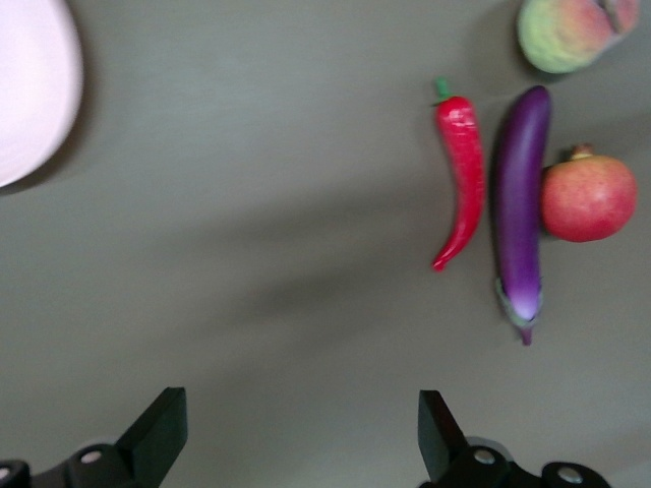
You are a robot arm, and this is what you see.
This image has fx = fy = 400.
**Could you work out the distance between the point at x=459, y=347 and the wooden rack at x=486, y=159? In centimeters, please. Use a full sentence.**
I don't see the wooden rack anywhere in the frame.

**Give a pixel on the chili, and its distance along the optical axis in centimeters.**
x=462, y=183, 36.4 centimetres

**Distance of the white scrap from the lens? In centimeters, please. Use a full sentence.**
There isn't a white scrap in this view.

